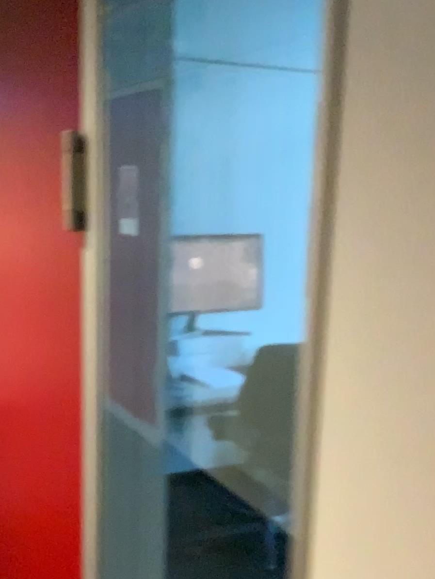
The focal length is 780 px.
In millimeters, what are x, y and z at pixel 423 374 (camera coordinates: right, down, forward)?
(115, 48, 443)

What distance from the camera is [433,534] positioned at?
44cm

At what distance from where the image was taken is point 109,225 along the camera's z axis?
966 millimetres

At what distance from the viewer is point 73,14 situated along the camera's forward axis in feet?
3.52

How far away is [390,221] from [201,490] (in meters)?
0.66

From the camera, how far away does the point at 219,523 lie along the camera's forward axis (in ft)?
3.42

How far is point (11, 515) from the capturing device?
62.7 inches

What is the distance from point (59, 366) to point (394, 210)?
0.79 m

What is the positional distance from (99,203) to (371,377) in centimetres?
57

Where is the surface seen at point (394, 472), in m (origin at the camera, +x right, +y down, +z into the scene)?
(0.10, 0.11, 0.46)

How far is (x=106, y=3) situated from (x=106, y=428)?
1.67 ft

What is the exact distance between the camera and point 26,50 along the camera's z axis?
1259 mm

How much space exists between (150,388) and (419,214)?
1.91 ft

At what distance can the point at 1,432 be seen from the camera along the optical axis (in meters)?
1.63

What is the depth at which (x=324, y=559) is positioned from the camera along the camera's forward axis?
0.54 metres

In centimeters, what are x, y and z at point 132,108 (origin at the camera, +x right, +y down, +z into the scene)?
(-10, -21, 93)

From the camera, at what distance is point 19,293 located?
4.54 feet
